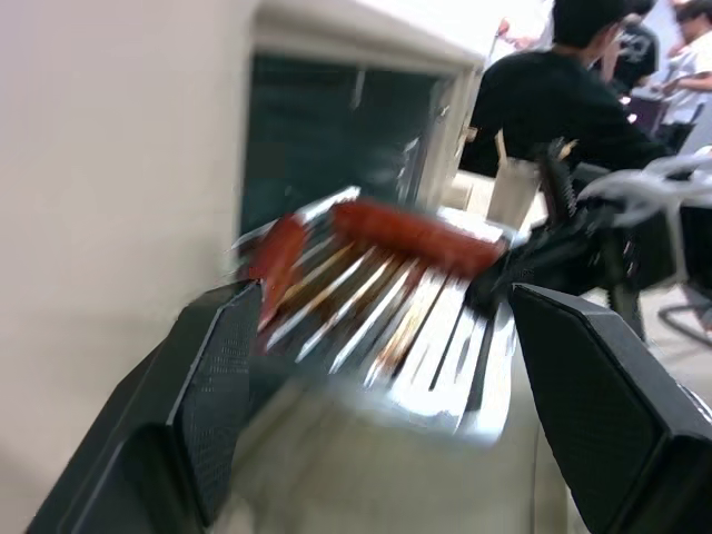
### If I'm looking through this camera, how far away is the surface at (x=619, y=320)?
Approx. 0.077m.

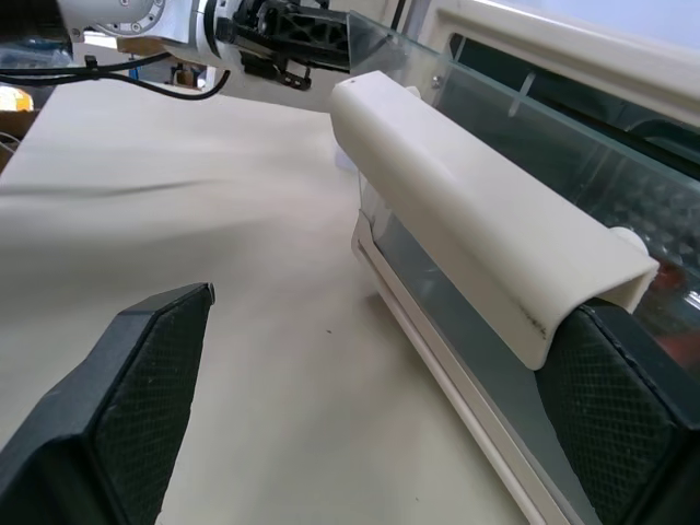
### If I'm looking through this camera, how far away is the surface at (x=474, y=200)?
Approx. 0.093m.

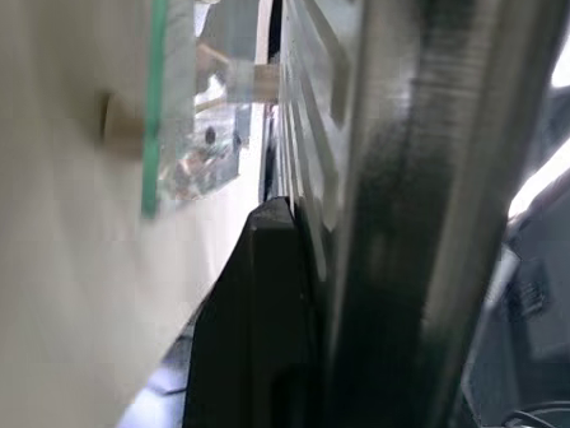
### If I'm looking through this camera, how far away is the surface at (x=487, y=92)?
Approx. 0.047m.

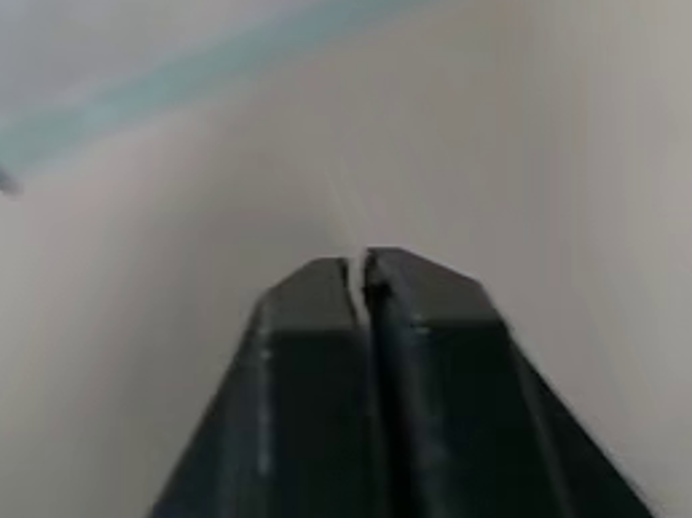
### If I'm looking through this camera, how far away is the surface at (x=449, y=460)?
Approx. 0.065m.

